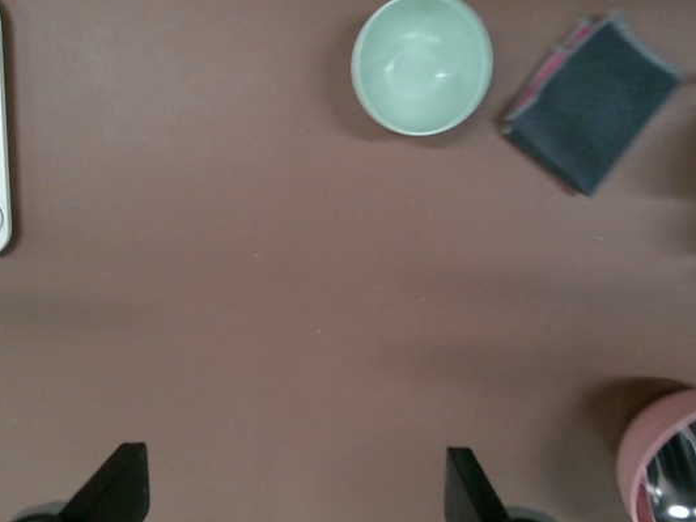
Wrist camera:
what depth is the pink cup at pixel column 650, row 438 at
Options: 50 cm | 93 cm | 27 cm | 174 cm
50 cm
Please compare point column 162, row 47 and point column 479, row 395 and say which is nearer to the camera.
Options: point column 162, row 47 | point column 479, row 395
point column 162, row 47
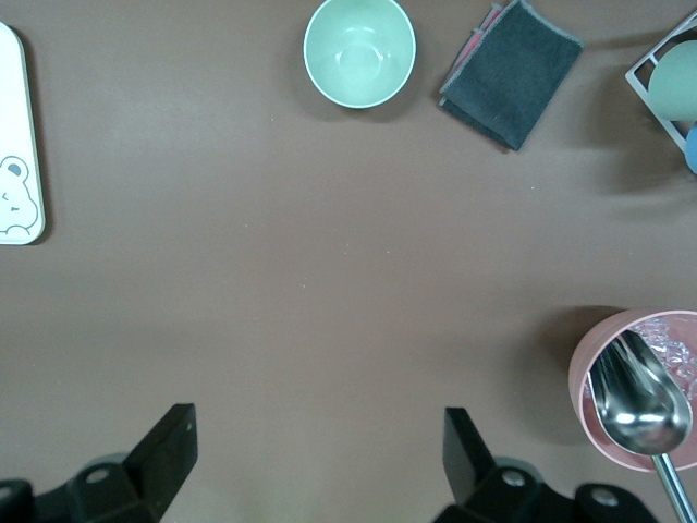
what depth is point column 418, row 251 at
Options: 191 cm | 54 cm | 83 cm | 126 cm
54 cm
